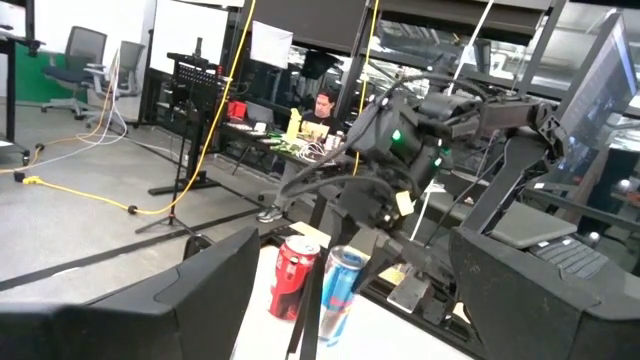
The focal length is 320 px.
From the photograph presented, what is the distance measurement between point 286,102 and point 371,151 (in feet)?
10.967

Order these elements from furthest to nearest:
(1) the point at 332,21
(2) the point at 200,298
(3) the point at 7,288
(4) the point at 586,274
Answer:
(1) the point at 332,21 > (3) the point at 7,288 > (4) the point at 586,274 > (2) the point at 200,298

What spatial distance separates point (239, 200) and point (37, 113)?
10.142 feet

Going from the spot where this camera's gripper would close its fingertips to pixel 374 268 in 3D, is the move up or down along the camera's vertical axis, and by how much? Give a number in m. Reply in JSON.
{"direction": "down", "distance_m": 0.088}

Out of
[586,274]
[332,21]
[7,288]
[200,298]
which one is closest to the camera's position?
[200,298]

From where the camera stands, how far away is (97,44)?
4.358m

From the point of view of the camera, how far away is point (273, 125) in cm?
257.4

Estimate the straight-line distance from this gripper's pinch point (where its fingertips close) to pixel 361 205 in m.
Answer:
0.283

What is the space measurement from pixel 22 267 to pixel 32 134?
8.164ft

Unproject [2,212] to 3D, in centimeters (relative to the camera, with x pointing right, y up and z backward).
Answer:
(-201.8, -18.7, -201.9)

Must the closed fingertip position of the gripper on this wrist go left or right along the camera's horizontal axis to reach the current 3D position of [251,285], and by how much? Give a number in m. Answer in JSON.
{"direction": "left", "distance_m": 0.032}

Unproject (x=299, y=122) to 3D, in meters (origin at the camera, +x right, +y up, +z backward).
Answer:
(-0.174, 0.450, -2.417)

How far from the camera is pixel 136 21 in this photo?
4.377 metres

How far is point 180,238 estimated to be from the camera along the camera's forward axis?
228.2cm

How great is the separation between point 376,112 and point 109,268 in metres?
1.984

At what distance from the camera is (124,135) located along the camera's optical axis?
4.144 m

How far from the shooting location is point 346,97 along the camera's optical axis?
3.416 meters

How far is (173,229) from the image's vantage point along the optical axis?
2365 millimetres

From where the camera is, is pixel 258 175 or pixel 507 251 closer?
pixel 507 251

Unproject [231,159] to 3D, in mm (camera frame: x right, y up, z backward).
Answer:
(-1227, 314, -4345)

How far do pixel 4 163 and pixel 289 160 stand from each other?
97.08 inches

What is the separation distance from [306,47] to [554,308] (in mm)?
3881

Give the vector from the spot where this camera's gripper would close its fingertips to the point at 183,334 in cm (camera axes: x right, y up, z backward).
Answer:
(-3.7, -1.0, 4.9)

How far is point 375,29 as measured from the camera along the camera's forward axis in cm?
336.3

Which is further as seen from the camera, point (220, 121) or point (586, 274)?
point (220, 121)

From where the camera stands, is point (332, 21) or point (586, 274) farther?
point (332, 21)

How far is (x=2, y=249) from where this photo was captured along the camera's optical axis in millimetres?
1723
